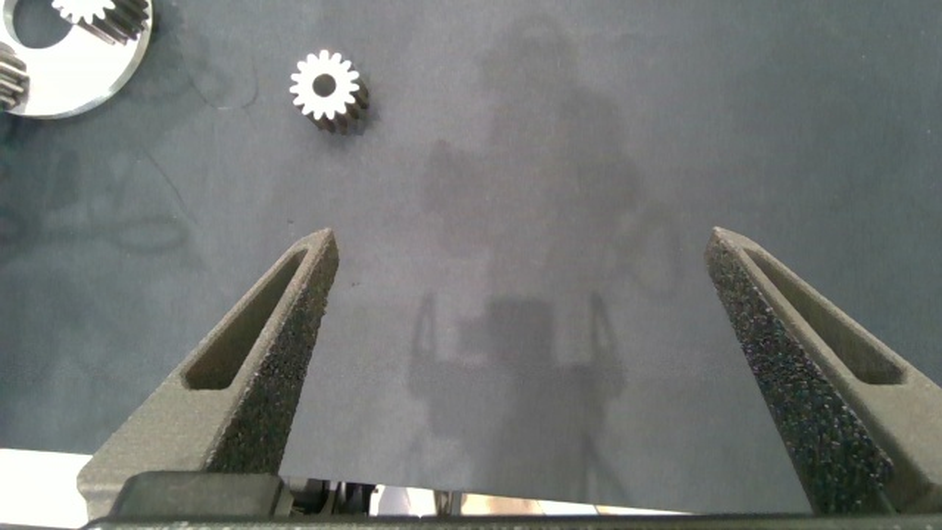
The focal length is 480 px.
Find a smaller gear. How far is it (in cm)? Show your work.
Position in the image: (331, 96)
Edges: (308, 117), (350, 66)
Size in pixels = √((350 - 308)² + (117 - 66)²) = 66 px
Actual size ≈ 4.0 cm
Distance from the camera = focal length · actual size / size in pixels = 480 · 4.0 / 66 = 29.1 cm
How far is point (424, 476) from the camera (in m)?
0.296
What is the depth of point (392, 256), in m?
0.304
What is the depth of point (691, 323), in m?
0.296
